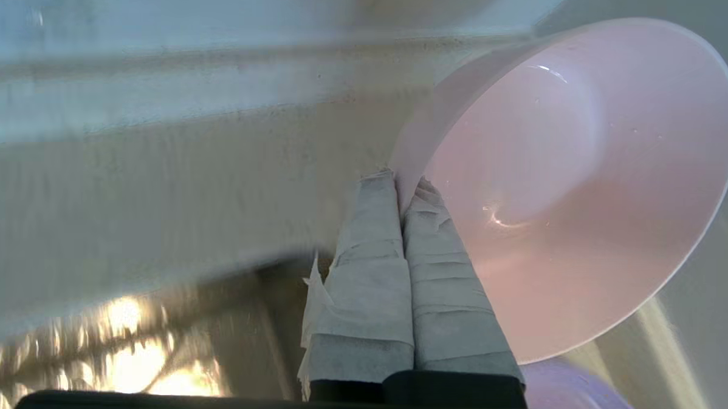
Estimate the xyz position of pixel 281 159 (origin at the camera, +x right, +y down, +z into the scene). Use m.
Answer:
(-0.053, -0.029, 0.250)

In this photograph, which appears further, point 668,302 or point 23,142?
point 668,302

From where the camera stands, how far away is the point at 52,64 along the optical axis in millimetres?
152

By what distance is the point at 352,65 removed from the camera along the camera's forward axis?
0.24 metres

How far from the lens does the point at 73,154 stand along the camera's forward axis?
0.656 feet

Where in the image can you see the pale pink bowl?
(573, 169)

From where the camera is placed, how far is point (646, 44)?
0.13m

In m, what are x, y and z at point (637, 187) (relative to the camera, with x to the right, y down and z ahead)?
(0.122, -0.008, 0.174)

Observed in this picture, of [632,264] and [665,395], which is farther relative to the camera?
[665,395]

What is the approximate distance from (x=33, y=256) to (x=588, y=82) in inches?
10.61

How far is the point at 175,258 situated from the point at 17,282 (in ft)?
0.23

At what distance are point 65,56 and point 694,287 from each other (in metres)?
0.36

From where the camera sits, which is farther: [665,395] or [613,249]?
[665,395]

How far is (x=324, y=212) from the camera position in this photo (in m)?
0.25

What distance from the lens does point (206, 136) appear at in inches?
9.21

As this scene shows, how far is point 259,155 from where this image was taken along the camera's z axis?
0.25 m

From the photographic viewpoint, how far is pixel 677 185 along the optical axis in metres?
0.16

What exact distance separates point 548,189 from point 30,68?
230mm

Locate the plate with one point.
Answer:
(573,392)
